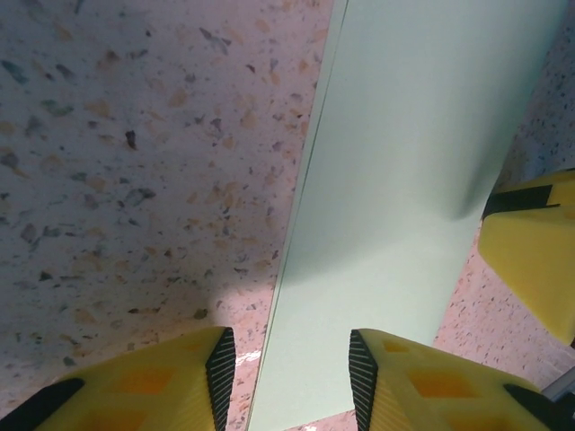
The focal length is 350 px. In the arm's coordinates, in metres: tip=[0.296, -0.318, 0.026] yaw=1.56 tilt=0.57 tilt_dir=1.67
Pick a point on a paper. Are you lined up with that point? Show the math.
Paper: pixel (404, 180)
Where the gripper would land: (266, 312)
Gap right in the picture ≈ 0.052 m
Gap up in the picture ≈ 0.034 m
Picture right, in the arm's axes = (cos(yaw), sin(yaw)) = (cos(1.56), sin(1.56)) = (0.011, 1.000)
Picture up, in the arm's axes = (-sin(yaw), cos(yaw)) = (-1.000, 0.011)
Move = gap right × picture right + gap up × picture up = 0.052 × (0.011, 1.000) + 0.034 × (-1.000, 0.011) = (-0.033, 0.052) m
New position = tip + move = (0.296, -0.318) + (-0.033, 0.052) = (0.263, -0.266) m
Length of the move = √((-0.033)² + 0.052²) = 0.062 m
Lined up (within 0.02 m)? 0.062 ≥ 0.02, so no
